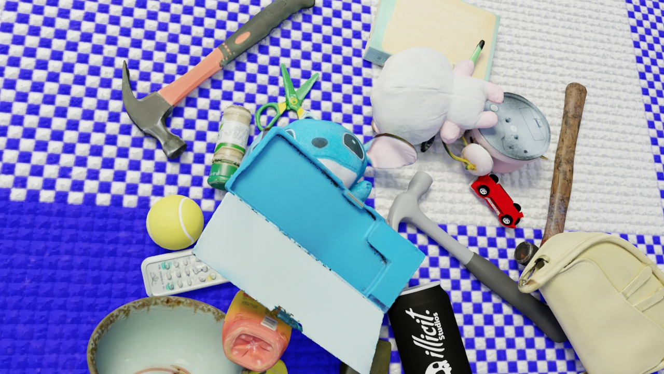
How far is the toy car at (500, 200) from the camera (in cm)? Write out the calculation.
Edge pixels: (478, 176), (518, 223)
Real size ≈ 9.0 cm
Size in the image = √((518 - 478)² + (223 - 176)²) = 62 px
Focal length ≈ 480 px
Depth = focal length × real size / size in the image = 480 × 9.0 / 62 = 69.7 cm
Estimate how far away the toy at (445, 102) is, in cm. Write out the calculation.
Edge pixels: (370, 96), (503, 96)
Real size ≈ 18.4 cm
Size in the image = 503 - 370 = 133 px
Depth = focal length × real size / size in the image = 480 × 18.4 / 133 = 66.4 cm
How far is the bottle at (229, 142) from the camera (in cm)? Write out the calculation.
Edge pixels: (240, 105), (221, 189)
Real size ≈ 11.2 cm
Size in the image = √((240 - 221)² + (189 - 105)²) = 86 px
Depth = focal length × real size / size in the image = 480 × 11.2 / 86 = 62.5 cm
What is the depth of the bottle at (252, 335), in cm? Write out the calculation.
Edge pixels: (225, 317), (282, 355)
Real size ≈ 7.7 cm
Size in the image = √((282 - 225)² + (355 - 317)²) = 69 px
Depth = focal length × real size / size in the image = 480 × 7.7 / 69 = 53.6 cm
